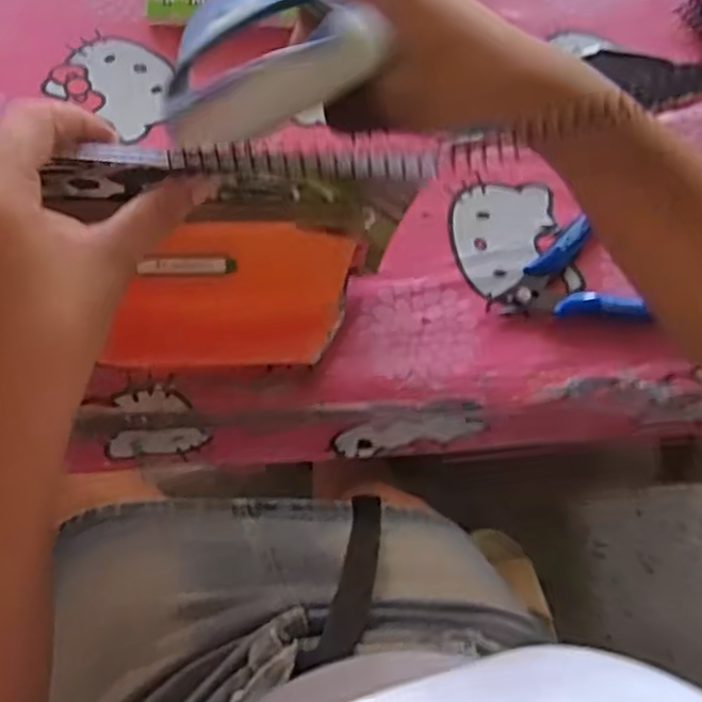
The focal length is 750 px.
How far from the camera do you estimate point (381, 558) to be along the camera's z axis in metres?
0.615

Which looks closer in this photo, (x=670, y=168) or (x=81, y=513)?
(x=670, y=168)

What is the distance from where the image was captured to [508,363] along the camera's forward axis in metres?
0.434

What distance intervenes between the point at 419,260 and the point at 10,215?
0.862 ft

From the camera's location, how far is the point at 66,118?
0.252 m

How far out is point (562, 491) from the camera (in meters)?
1.288

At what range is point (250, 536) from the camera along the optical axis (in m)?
0.605

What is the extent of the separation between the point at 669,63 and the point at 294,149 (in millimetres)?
333

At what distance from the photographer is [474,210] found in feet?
1.505

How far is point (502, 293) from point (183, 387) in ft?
0.620

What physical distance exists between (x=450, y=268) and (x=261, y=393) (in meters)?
0.133

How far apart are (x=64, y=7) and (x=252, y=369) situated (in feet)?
0.940

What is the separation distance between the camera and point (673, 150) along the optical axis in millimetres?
313

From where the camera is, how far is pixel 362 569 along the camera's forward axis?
22.82 inches

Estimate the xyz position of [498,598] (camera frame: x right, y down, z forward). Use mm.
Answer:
(105, 177, 630)

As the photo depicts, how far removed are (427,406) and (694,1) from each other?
0.362 m

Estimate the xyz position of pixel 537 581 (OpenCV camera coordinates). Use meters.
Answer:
(0.259, 0.314, 1.208)

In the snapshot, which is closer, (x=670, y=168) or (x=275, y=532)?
(x=670, y=168)

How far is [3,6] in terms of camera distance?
0.454 m

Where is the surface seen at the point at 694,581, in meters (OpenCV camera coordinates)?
(0.506, 0.325, 1.288)
